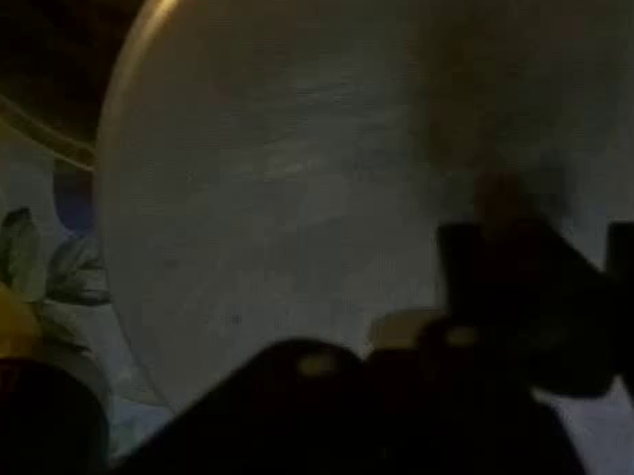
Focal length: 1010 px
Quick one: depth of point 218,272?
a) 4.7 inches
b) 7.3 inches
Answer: b
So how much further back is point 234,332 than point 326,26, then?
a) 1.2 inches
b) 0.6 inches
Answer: a
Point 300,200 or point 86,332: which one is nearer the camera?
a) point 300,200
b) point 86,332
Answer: a
